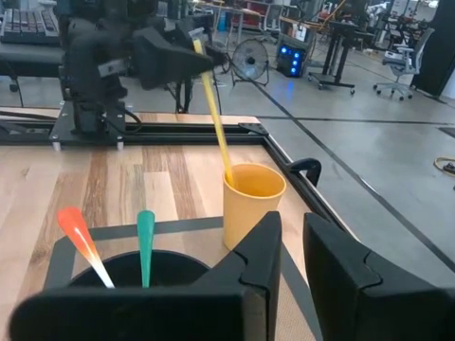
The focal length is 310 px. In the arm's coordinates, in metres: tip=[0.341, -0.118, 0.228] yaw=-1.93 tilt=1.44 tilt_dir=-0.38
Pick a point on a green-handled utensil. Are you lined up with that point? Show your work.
Green-handled utensil: pixel (145, 219)
Spot straight below the gripper: below the picture
Error right in the picture ~ -0.103 m
Error up in the picture ~ 0.156 m
Picture right, in the arm's axes = (cos(yaw), sin(yaw)) = (cos(-1.93), sin(-1.93)) = (-0.352, -0.936)
Picture up, in the arm's axes = (-sin(yaw), cos(yaw)) = (0.936, -0.352)
Move = error right * picture right + error up * picture up = -0.103 * (-0.352, -0.936) + 0.156 * (0.936, -0.352) = (0.182, 0.041) m
Goal = tip + move = (0.341, -0.118) + (0.182, 0.041) = (0.523, -0.077) m
Length of the move = sqrt(0.182**2 + 0.041**2) = 0.187 m
Lined up (within 0.02 m)? 0.187 >= 0.02, so no
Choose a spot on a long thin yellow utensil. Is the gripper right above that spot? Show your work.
Long thin yellow utensil: pixel (207, 77)
Spot straight below the gripper: below the picture
Error right in the picture ~ -0.070 m
Error up in the picture ~ 0.247 m
Picture right, in the arm's axes = (cos(yaw), sin(yaw)) = (cos(-1.93), sin(-1.93)) = (-0.352, -0.936)
Picture up, in the arm's axes = (-sin(yaw), cos(yaw)) = (0.936, -0.352)
Move = error right * picture right + error up * picture up = -0.070 * (-0.352, -0.936) + 0.247 * (0.936, -0.352) = (0.256, -0.021) m
Goal = tip + move = (0.341, -0.118) + (0.256, -0.021) = (0.597, -0.139) m
Length of the move = sqrt(0.256**2 + (-0.021)**2) = 0.257 m
Lined up (within 0.02 m)? 0.257 >= 0.02, so no
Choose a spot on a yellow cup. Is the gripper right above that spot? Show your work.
Yellow cup: pixel (250, 199)
Spot straight below the gripper: below the picture
Error right in the picture ~ -0.003 m
Error up in the picture ~ 0.209 m
Picture right, in the arm's axes = (cos(yaw), sin(yaw)) = (cos(-1.93), sin(-1.93)) = (-0.352, -0.936)
Picture up, in the arm's axes = (-sin(yaw), cos(yaw)) = (0.936, -0.352)
Move = error right * picture right + error up * picture up = -0.003 * (-0.352, -0.936) + 0.209 * (0.936, -0.352) = (0.197, -0.071) m
Goal = tip + move = (0.341, -0.118) + (0.197, -0.071) = (0.538, -0.189) m
Length of the move = sqrt(0.197**2 + (-0.071)**2) = 0.209 m
Lined up (within 0.02 m)? 0.209 >= 0.02, so no
